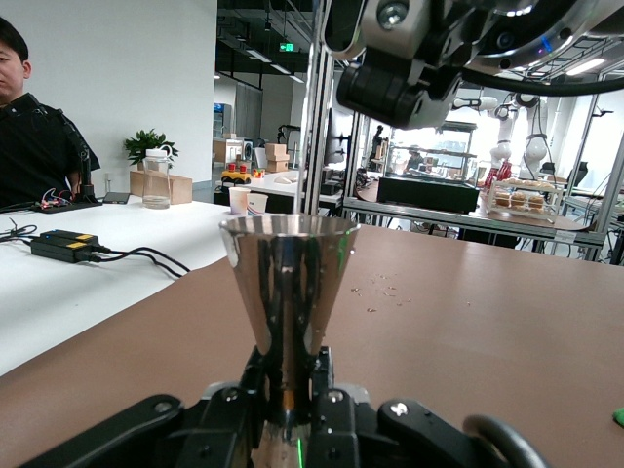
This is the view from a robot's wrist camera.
Input: Quick one: depth of point <317, 227> (mm)? Format: JSON
Output: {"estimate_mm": 137}
Input: Depth to the jigger at <288, 278>, please. Use mm. Format: JSON
Output: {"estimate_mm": 107}
Input: If I'm looking through this camera, how far away is point <385, 77> (mm)? Format: JSON
Output: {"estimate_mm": 212}
Input: Work out which of point <558, 334> and point <387, 235> is closer to the camera. Format: JSON
Output: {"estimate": "point <558, 334>"}
Input: Quick one: depth of point <399, 77> (mm)? Format: JSON
Output: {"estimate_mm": 210}
Input: Estimate the real-world distance between point <387, 235> and the jigger at <288, 278>. Use mm. Format: JSON
Output: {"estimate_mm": 1125}
Input: Where along the depth axis is point <38, 326>, counting from the camera (mm)? Format: JSON
Output: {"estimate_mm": 501}
